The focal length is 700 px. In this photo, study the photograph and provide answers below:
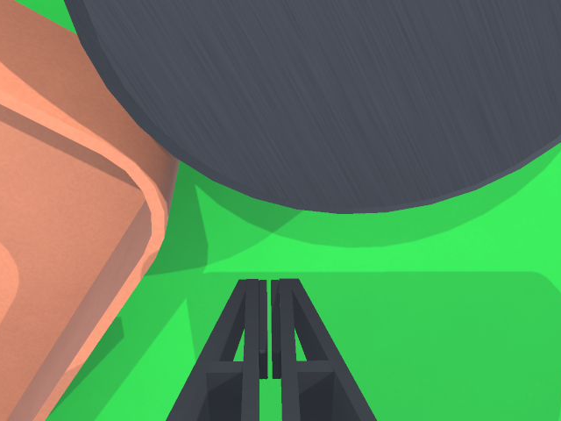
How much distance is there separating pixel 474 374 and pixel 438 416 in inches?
0.73

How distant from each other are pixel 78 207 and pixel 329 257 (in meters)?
0.057

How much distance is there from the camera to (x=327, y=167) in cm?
10.6

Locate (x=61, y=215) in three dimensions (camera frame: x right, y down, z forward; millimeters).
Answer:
(-47, 1, 149)

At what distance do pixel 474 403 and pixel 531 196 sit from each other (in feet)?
0.222

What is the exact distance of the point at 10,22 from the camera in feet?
0.390

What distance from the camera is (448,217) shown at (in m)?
0.155

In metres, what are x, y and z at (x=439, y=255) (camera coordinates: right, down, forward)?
(0.036, 0.010, 0.161)

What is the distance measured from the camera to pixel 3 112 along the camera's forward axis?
0.443 ft

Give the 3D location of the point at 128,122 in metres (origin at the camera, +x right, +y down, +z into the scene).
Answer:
(-0.026, -0.015, 0.118)

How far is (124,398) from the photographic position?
0.619 ft

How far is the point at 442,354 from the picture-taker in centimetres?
18.0

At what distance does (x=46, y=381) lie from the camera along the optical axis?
0.156 m

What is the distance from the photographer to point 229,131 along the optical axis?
0.335ft

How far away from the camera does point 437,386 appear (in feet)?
0.613
